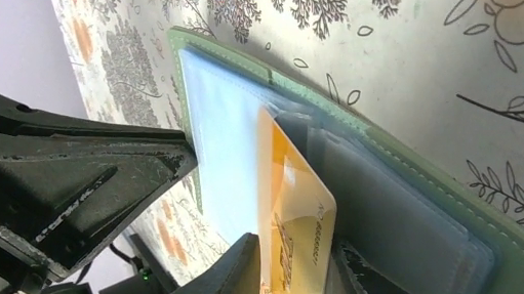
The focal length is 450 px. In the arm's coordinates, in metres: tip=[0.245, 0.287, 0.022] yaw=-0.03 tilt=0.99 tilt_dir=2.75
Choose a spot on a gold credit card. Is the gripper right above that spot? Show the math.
Gold credit card: at (296, 209)
Where the gripper would land: (298, 240)
Offset right in the image ≈ -0.001 m
Offset up in the image ≈ 0.012 m
Image right, in the arm's axes = (cos(yaw), sin(yaw)) = (cos(-0.03), sin(-0.03)) = (1.000, -0.030)
Image up, in the arm's axes = (-sin(yaw), cos(yaw)) = (0.030, 1.000)
Move = offset right × image right + offset up × image up = -0.001 × (1.000, -0.030) + 0.012 × (0.030, 1.000) = (-0.001, 0.012) m
New position = tip + move = (0.245, 0.287) + (-0.001, 0.012) = (0.244, 0.299) m
Distance to move = √((-0.001)² + 0.012²) = 0.012 m
Lined up (within 0.02 m)? 0.012 < 0.02, so yes
